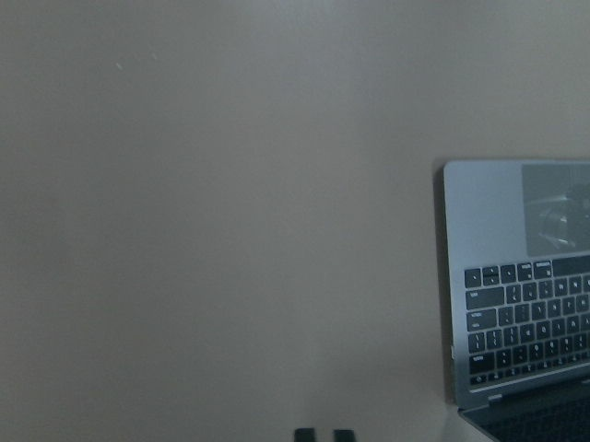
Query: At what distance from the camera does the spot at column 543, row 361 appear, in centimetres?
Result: 39.2 centimetres
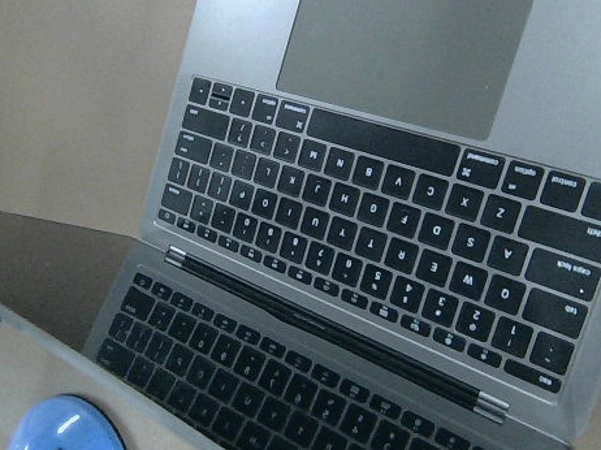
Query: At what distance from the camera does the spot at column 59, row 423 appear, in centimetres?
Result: 46.6 centimetres
